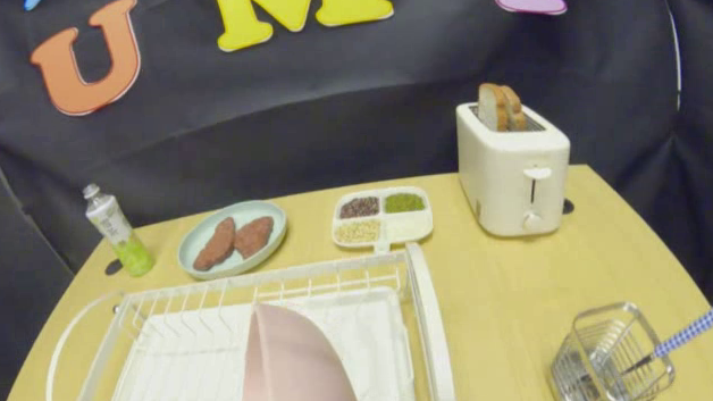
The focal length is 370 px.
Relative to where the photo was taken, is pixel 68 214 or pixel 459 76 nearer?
pixel 459 76

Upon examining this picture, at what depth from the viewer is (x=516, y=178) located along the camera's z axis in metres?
0.453

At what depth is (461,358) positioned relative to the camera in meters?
0.338

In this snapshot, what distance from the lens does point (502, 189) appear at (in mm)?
469

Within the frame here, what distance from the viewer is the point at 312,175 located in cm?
81.0

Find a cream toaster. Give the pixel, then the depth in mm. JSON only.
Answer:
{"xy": [511, 167], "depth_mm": 447}

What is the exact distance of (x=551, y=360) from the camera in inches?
12.11

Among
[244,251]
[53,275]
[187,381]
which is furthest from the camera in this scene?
[53,275]

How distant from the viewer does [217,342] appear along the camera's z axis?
1.335 feet

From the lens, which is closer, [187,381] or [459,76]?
[187,381]

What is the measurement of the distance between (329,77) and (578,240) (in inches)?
22.10

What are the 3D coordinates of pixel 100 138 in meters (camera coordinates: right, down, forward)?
(-0.596, -0.218, 0.707)

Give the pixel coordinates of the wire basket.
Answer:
(609, 369)

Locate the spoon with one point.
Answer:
[688, 330]

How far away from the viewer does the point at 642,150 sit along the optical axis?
2.463ft

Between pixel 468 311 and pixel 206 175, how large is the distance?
0.657 m

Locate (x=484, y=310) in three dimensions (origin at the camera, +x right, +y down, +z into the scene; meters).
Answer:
(0.152, 0.142, 0.394)

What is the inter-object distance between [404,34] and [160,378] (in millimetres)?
785

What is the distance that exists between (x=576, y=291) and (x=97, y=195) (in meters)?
0.751

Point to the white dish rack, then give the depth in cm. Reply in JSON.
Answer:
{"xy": [194, 364], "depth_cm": 38.0}

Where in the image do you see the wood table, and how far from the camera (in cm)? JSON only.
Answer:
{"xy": [523, 324], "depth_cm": 36.2}

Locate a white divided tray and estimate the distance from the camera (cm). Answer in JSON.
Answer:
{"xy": [382, 216], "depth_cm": 60.0}

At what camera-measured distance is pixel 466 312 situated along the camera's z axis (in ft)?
1.299
